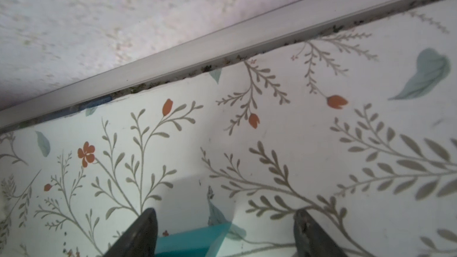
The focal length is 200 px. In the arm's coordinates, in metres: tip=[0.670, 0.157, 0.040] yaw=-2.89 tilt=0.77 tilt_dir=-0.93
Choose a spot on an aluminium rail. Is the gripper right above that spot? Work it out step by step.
Aluminium rail: pixel (221, 49)
Where the gripper would land: (238, 213)
Error right in the image ≈ -0.013 m
Error up in the image ≈ 0.099 m
Image right, in the arm's axes = (cos(yaw), sin(yaw)) = (cos(-2.89), sin(-2.89)) = (-0.969, -0.249)
Image up, in the arm's axes = (-sin(yaw), cos(yaw)) = (0.249, -0.969)
Move = error right · image right + error up · image up = -0.013 · (-0.969, -0.249) + 0.099 · (0.249, -0.969) = (0.037, -0.093) m
New position = tip + move = (0.670, 0.157) + (0.037, -0.093) = (0.707, 0.064) m
Distance to move = √(0.037² + (-0.093)²) = 0.100 m
Lined up (within 0.02 m)? 0.100 ≥ 0.02, so no
